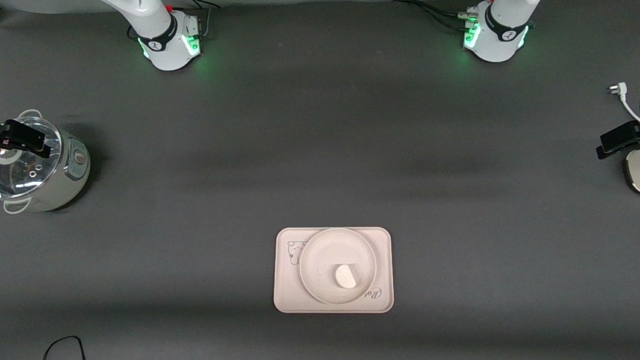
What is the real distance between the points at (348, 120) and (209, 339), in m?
0.709
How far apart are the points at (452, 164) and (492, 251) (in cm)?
26.0
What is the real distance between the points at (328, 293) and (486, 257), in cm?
41.9
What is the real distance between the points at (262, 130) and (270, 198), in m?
0.216
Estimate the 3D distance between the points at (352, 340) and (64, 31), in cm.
137.5
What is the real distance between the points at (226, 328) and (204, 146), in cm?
51.9
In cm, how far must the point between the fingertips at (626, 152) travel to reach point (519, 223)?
42.3
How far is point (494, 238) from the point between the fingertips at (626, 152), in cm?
43.2
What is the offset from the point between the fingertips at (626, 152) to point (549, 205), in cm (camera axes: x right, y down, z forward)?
10.5, 11.4, 40.4
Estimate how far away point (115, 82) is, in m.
1.261
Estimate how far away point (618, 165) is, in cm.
108.6
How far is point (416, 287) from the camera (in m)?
1.000
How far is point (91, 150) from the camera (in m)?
1.179
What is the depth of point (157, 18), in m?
1.097
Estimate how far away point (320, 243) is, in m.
1.049
